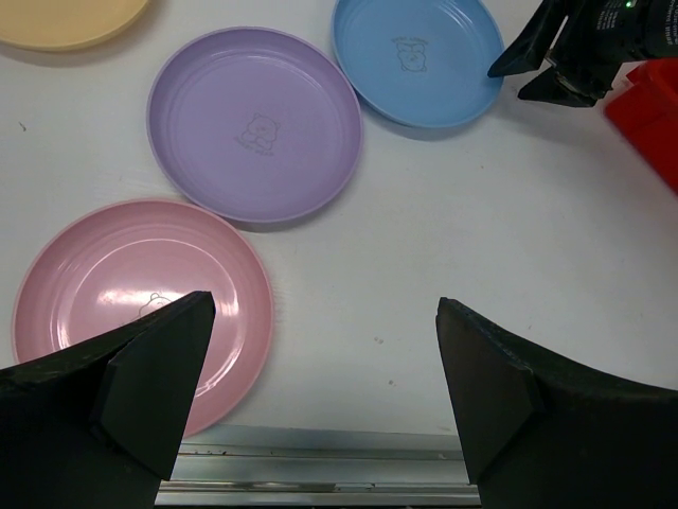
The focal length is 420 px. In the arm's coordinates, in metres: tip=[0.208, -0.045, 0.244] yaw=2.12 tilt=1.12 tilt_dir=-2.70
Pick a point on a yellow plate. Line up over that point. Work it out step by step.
Yellow plate: at (46, 25)
Where the gripper would land: (274, 333)
Offset right in the picture: about -0.222 m
Offset up in the picture: about 0.272 m
Picture right, in the arm's axes = (cos(yaw), sin(yaw)) = (cos(2.12), sin(2.12)) = (-0.522, 0.853)
Picture up, in the arm's axes = (-sin(yaw), cos(yaw)) = (-0.853, -0.522)
Move = offset right * picture right + offset up * picture up = -0.222 * (-0.522, 0.853) + 0.272 * (-0.853, -0.522) = (-0.116, -0.331) m
New position = tip + move = (0.208, -0.045) + (-0.116, -0.331) = (0.092, -0.376) m
Length of the move = sqrt((-0.116)^2 + (-0.331)^2) = 0.351 m
Already lined up (within 0.02 m)? 0.351 >= 0.02, so no
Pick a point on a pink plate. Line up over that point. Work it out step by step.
Pink plate: at (130, 257)
Where the gripper would land: (274, 333)
Offset right in the picture: about -0.126 m
Offset up in the picture: about 0.062 m
Picture right, in the arm's axes = (cos(yaw), sin(yaw)) = (cos(2.12), sin(2.12)) = (-0.522, 0.853)
Picture up, in the arm's axes = (-sin(yaw), cos(yaw)) = (-0.853, -0.522)
Move = offset right * picture right + offset up * picture up = -0.126 * (-0.522, 0.853) + 0.062 * (-0.853, -0.522) = (0.013, -0.140) m
New position = tip + move = (0.208, -0.045) + (0.013, -0.140) = (0.221, -0.185) m
Length of the move = sqrt(0.013^2 + (-0.140)^2) = 0.141 m
Already lined up (within 0.02 m)? 0.141 >= 0.02, so no
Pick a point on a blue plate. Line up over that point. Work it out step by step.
Blue plate: at (417, 57)
Where the gripper would land: (274, 333)
Offset right in the picture: about 0.144 m
Offset up in the picture: about 0.308 m
Picture right, in the arm's axes = (cos(yaw), sin(yaw)) = (cos(2.12), sin(2.12)) = (-0.522, 0.853)
Picture up, in the arm's axes = (-sin(yaw), cos(yaw)) = (-0.853, -0.522)
Move = offset right * picture right + offset up * picture up = 0.144 * (-0.522, 0.853) + 0.308 * (-0.853, -0.522) = (-0.338, -0.038) m
New position = tip + move = (0.208, -0.045) + (-0.338, -0.038) = (-0.130, -0.083) m
Length of the move = sqrt((-0.338)^2 + (-0.038)^2) = 0.340 m
Already lined up (within 0.02 m)? 0.340 >= 0.02, so no
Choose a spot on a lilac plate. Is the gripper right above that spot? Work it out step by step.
Lilac plate: at (255, 122)
Where the gripper would land: (274, 333)
Offset right in the picture: about -0.029 m
Offset up in the picture: about 0.204 m
Picture right, in the arm's axes = (cos(yaw), sin(yaw)) = (cos(2.12), sin(2.12)) = (-0.522, 0.853)
Picture up, in the arm's axes = (-sin(yaw), cos(yaw)) = (-0.853, -0.522)
Move = offset right * picture right + offset up * picture up = -0.029 * (-0.522, 0.853) + 0.204 * (-0.853, -0.522) = (-0.159, -0.131) m
New position = tip + move = (0.208, -0.045) + (-0.159, -0.131) = (0.049, -0.176) m
Length of the move = sqrt((-0.159)^2 + (-0.131)^2) = 0.206 m
Lined up (within 0.02 m)? 0.206 >= 0.02, so no
